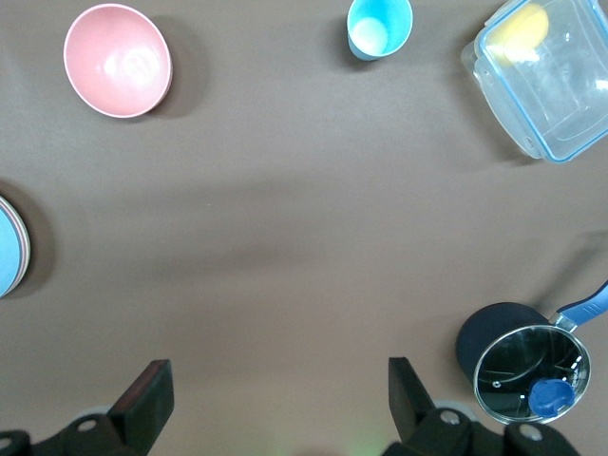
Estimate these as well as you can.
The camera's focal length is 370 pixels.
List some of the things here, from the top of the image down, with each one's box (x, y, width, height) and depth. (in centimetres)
blue cup: [347, 0, 66, 61], 50.3 cm
clear plastic container: [462, 0, 146, 162], 46.7 cm
pink bowl: [64, 4, 108, 114], 50.2 cm
yellow lemon: [485, 4, 64, 62], 46.2 cm
blue plate: [0, 197, 29, 100], 55.5 cm
glass pot lid: [474, 325, 116, 99], 60.2 cm

